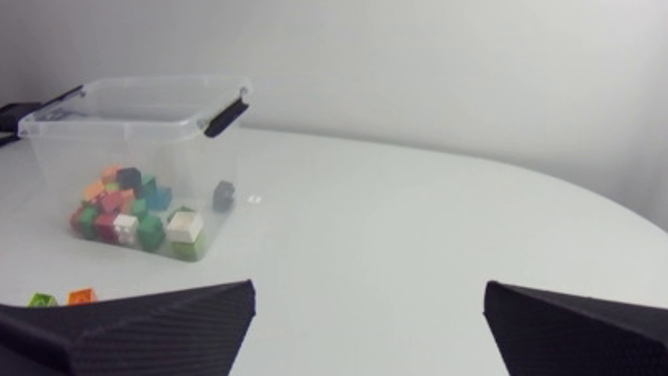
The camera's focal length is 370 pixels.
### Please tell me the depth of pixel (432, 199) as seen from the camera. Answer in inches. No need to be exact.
That's 22 inches.

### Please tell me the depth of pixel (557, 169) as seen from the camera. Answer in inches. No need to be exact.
That's 27 inches.

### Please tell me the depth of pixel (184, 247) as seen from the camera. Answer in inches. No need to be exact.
That's 16 inches.

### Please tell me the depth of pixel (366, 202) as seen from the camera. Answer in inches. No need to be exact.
That's 21 inches.

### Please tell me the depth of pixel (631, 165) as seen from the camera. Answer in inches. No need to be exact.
That's 25 inches.

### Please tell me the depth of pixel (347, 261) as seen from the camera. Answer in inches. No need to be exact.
That's 17 inches.

